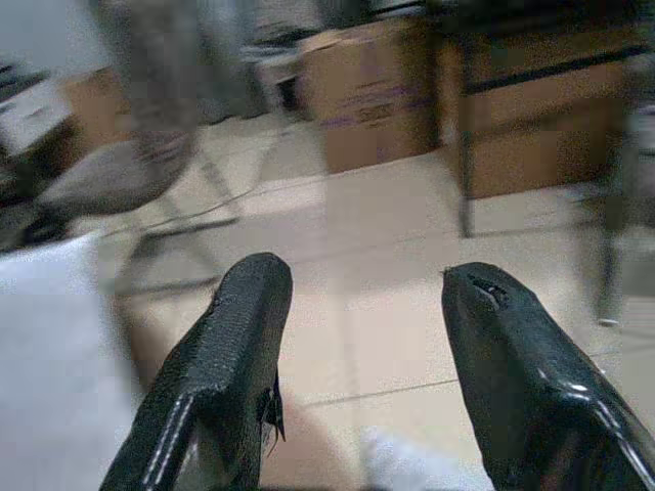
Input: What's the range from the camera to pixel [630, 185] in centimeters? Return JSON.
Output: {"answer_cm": 86.1}
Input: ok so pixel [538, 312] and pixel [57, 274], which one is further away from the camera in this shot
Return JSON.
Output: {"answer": "pixel [57, 274]"}
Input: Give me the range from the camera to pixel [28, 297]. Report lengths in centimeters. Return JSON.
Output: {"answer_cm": 45.6}
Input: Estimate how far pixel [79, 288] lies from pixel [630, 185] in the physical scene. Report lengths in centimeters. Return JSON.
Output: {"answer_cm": 100.0}
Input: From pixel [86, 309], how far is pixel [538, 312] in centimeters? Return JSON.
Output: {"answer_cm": 51.9}
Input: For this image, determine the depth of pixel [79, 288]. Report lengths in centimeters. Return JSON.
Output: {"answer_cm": 48.3}
